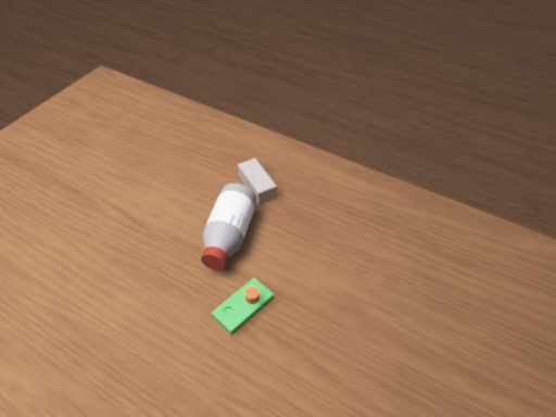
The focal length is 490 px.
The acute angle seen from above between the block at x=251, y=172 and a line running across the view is 62 degrees.
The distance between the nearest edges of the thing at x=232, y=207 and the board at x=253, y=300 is 0.03 m.
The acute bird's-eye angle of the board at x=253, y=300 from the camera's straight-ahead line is 45 degrees.
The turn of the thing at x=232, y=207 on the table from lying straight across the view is 76 degrees.
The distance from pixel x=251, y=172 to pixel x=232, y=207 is 0.09 m.
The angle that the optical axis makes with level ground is 48 degrees.
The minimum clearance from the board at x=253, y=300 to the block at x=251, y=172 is 0.13 m.
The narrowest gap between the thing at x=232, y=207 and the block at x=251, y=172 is 0.01 m.
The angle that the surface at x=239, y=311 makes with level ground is 1 degree.
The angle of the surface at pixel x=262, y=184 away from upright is 89 degrees.
